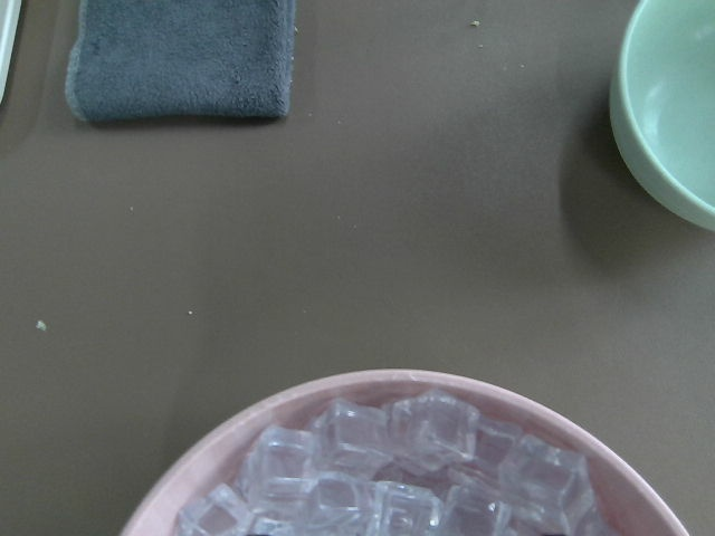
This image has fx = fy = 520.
[request] So how far away from us is pixel (676,297) in this picture? Use mm.
[reply] 253 millimeters
[request] Determine the distance from pixel (427,103) to pixel (362,413). Use mm.
[reply] 173 millimeters
[request] What's the depth to pixel (9,235)? Use mm.
[reply] 292 millimeters
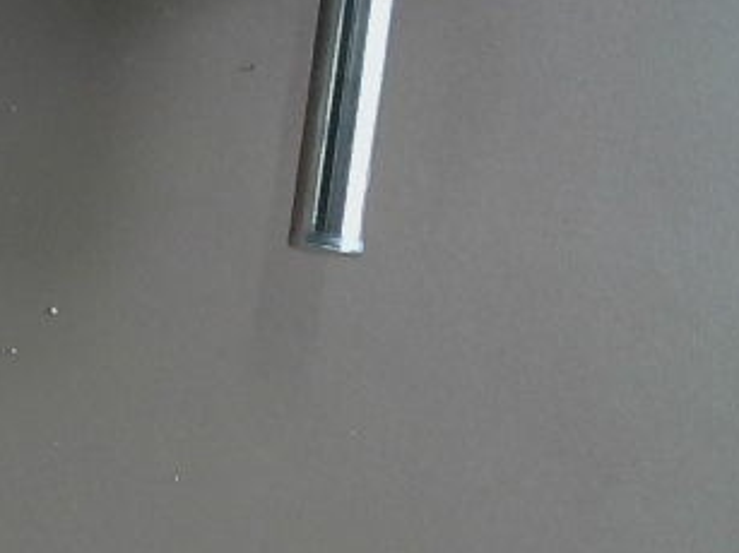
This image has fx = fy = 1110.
[request] So how far away from us is pixel (417,191) in this picture? Use mm.
[reply] 330 millimeters
[request] Determine the distance from pixel (728,251) to pixel (716,306). Use mm.
[reply] 17 millimeters
[request] What's the depth to pixel (732,30)? Use mm.
[reply] 348 millimeters
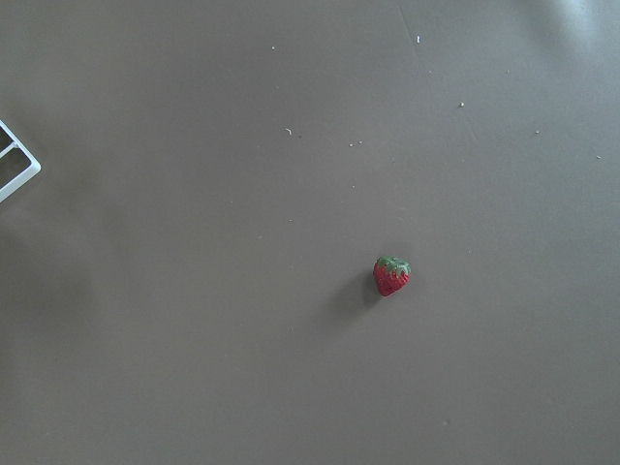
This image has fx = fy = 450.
[request] So how far away from us is pixel (259,360) in this picture? Use mm.
[reply] 395 millimeters
[request] Determine the distance from pixel (318,330) to pixel (311,319). Use mm.
[reply] 12 millimeters
[request] What's the depth to pixel (311,319)? Use mm.
[reply] 405 millimeters
